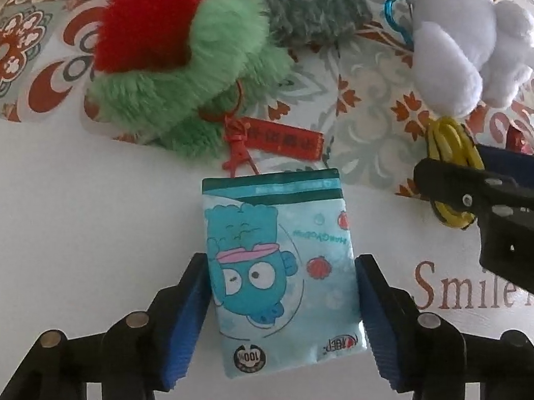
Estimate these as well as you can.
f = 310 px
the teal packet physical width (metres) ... 0.051
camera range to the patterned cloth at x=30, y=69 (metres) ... 0.138
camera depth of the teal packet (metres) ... 0.107
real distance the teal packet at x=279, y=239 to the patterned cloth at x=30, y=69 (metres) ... 0.183
